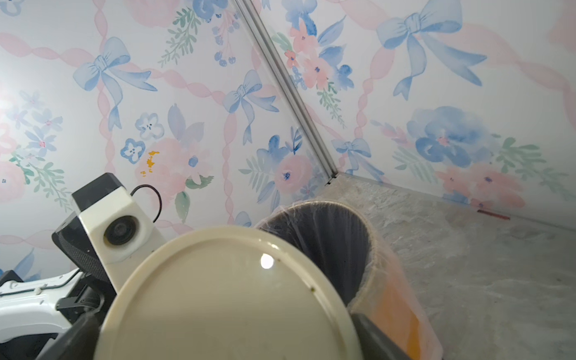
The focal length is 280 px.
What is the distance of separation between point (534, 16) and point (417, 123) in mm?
249

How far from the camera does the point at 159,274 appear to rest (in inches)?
3.44

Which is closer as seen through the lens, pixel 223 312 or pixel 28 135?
pixel 223 312

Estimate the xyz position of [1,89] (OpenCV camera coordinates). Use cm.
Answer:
(-61.2, -18.2, 47.5)

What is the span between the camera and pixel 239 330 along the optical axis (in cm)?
9.0

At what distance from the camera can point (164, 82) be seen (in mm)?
673

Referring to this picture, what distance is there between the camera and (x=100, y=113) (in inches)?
23.42

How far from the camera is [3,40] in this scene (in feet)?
1.515

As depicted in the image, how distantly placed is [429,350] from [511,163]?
361mm

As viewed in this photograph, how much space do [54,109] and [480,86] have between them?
83.5 cm

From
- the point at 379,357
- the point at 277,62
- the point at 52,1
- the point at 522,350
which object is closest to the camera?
the point at 379,357

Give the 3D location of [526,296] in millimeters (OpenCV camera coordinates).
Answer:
(347, 162, 513)

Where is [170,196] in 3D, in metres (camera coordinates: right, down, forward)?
(-0.333, 0.044, 0.735)

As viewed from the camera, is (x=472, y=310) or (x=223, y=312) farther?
(x=472, y=310)

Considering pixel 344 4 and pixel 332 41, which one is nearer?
pixel 344 4

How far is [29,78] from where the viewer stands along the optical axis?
1.640ft

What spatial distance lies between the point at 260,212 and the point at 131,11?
0.641 m

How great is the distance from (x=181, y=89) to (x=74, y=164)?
1.062ft

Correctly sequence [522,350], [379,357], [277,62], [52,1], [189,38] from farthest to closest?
[277,62] > [189,38] > [52,1] > [522,350] > [379,357]

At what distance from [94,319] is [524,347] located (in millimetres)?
565

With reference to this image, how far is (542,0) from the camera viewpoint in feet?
1.341

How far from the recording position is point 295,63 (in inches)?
31.35

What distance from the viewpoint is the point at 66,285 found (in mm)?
261
